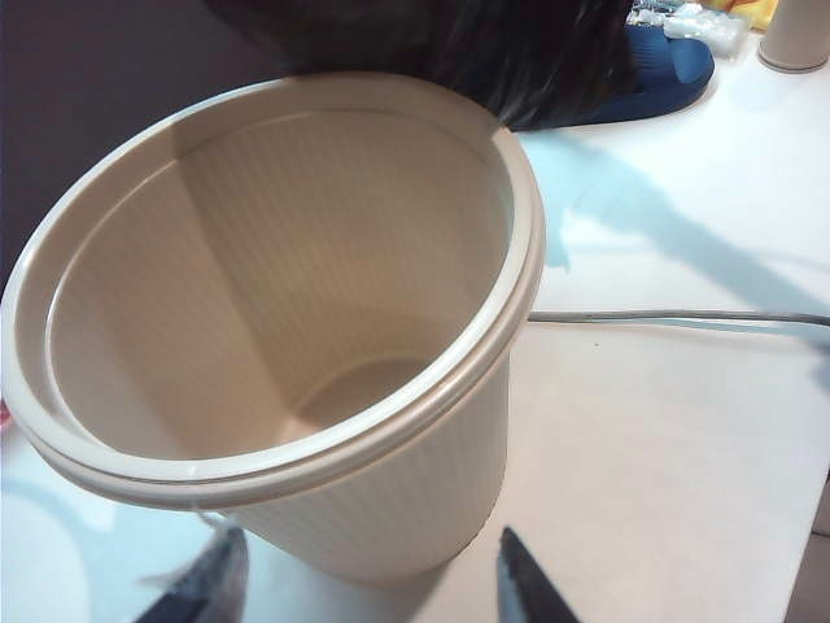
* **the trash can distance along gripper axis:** 317 mm
